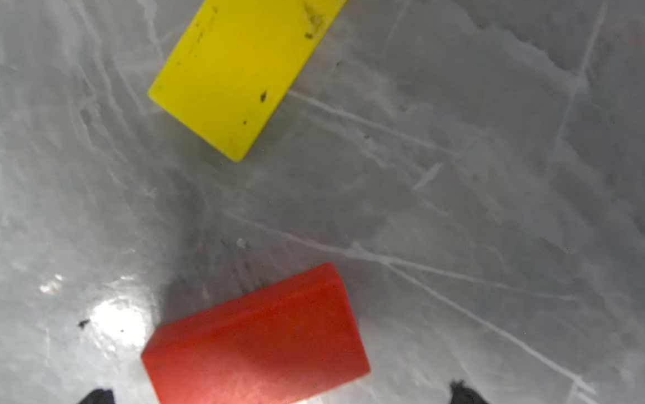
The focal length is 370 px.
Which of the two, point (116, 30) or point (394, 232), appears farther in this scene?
point (394, 232)

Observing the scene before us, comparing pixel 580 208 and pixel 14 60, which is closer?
pixel 14 60

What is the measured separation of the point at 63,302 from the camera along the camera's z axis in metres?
0.103

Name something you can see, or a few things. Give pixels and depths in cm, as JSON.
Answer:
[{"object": "red block", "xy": [255, 360], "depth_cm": 10.3}, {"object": "yellow plank", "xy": [288, 4], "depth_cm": 9.4}]

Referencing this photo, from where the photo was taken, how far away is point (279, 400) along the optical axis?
10.5 centimetres

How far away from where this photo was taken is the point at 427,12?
116mm

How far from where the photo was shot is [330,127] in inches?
4.49

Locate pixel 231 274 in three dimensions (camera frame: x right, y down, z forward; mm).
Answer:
(-28, 21, 113)

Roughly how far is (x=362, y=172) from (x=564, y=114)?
0.215 ft

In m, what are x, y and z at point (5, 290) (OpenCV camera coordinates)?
(-0.096, 0.025, 0.100)

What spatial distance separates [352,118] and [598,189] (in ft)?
0.274

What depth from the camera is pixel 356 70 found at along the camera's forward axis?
11.4 centimetres

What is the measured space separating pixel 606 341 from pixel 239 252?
12.8cm

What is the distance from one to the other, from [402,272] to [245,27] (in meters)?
0.083

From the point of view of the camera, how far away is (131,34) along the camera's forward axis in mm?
99

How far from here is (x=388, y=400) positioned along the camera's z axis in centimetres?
13.0

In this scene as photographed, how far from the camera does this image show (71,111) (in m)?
0.098
